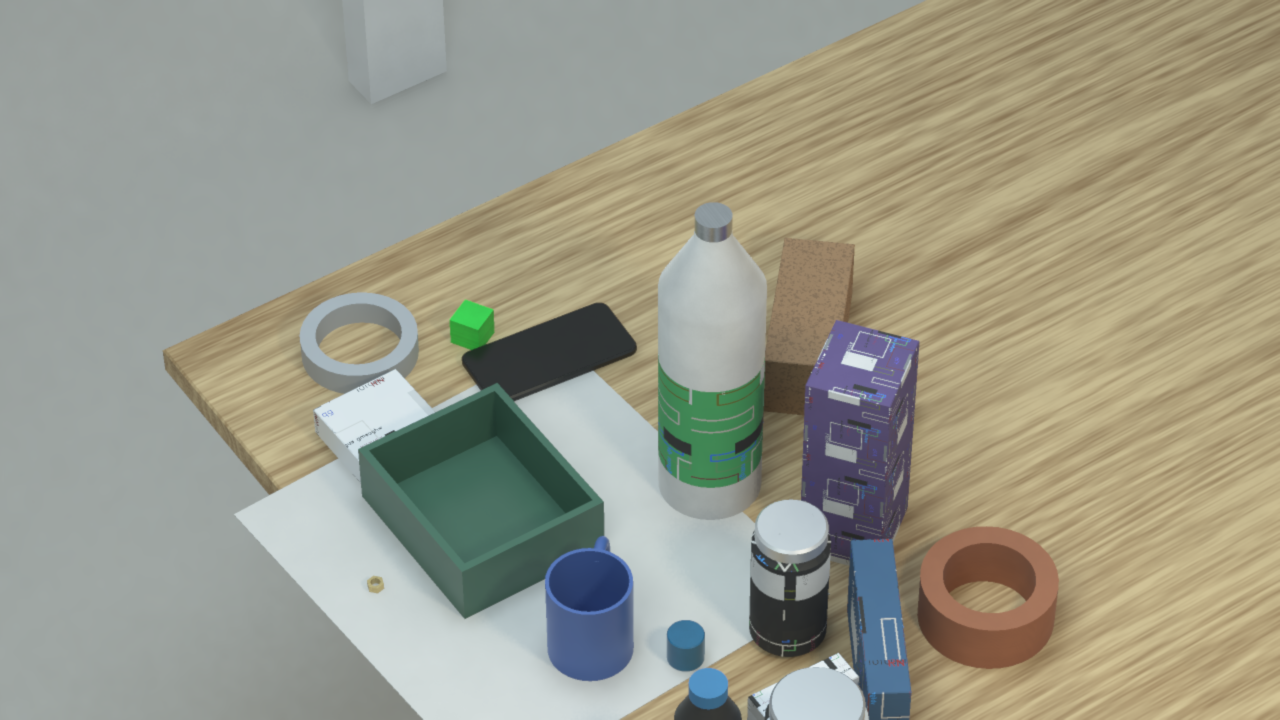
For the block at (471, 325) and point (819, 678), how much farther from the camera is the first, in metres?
My estimate is 0.44 meters.
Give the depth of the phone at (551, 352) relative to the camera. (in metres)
That's 3.18 meters.
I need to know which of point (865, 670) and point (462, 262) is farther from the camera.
It's point (462, 262).
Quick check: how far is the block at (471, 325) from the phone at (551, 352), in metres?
roughly 0.07 meters
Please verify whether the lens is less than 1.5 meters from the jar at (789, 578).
No.
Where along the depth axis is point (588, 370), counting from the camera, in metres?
The camera is 3.17 meters from point (588, 370).
